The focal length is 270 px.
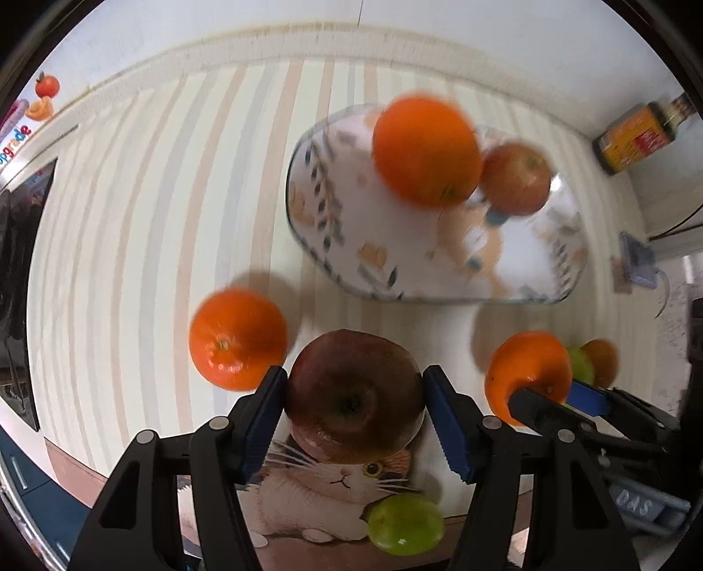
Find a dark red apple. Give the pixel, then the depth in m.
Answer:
[354,395], 0.092 m

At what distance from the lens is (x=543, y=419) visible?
101mm

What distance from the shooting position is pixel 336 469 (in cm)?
17.7

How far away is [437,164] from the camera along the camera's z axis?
0.13 metres

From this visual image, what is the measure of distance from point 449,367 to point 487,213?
0.435ft

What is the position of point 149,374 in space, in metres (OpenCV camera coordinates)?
(-0.167, 0.062, 0.168)

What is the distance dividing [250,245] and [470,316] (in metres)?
0.18

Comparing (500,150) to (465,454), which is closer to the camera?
(465,454)

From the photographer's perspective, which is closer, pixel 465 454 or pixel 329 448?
pixel 465 454

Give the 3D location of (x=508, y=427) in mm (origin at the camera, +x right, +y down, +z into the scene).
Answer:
(50, 41, 69)

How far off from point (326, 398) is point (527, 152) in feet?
0.67

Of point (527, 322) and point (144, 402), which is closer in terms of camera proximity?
point (144, 402)

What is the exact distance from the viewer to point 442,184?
0.464ft

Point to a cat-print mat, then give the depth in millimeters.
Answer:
(334, 496), 174 millimeters

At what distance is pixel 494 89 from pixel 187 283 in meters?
0.40

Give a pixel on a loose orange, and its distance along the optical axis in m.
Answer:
(237, 338), 0.133 m

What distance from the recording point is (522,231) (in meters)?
0.20

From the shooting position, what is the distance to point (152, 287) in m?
0.17

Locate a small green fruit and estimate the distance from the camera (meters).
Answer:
[404,523], 0.139 meters

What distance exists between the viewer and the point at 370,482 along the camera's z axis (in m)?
0.18

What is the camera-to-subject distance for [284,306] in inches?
7.30

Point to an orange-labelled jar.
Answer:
(637,136)
